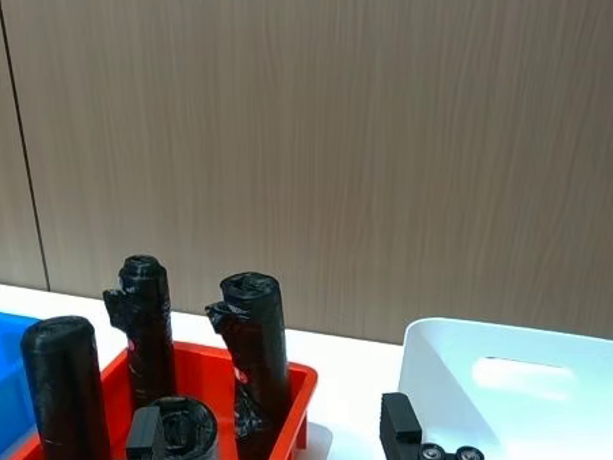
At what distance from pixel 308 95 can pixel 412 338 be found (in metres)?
0.27

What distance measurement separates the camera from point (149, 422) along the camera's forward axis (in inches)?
5.73

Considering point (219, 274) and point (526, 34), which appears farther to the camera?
point (219, 274)

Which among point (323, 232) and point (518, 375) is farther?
point (323, 232)

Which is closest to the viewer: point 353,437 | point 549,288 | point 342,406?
point 353,437

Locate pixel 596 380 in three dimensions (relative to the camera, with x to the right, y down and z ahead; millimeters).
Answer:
(227, 119, 434)

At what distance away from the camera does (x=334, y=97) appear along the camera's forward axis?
1.838 ft

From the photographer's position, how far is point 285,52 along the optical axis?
0.56 metres

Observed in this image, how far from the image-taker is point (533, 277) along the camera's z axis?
57.7 cm

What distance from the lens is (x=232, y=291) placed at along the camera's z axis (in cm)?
39.1

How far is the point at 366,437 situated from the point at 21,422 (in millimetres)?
312

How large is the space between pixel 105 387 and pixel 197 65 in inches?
13.72

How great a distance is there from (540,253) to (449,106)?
17.8cm

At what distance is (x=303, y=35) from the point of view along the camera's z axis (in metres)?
0.55

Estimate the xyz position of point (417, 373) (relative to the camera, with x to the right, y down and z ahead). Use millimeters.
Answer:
(92, 121, 452)

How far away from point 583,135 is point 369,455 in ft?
1.16

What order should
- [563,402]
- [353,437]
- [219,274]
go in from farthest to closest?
1. [219,274]
2. [353,437]
3. [563,402]

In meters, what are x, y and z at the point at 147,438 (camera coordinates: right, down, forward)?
(-0.043, 0.057, 0.140)

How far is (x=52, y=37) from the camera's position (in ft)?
1.98

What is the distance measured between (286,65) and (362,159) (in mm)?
125

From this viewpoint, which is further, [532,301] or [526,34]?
[532,301]

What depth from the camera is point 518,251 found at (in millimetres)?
572

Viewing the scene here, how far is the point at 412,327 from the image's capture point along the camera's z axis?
0.44 m
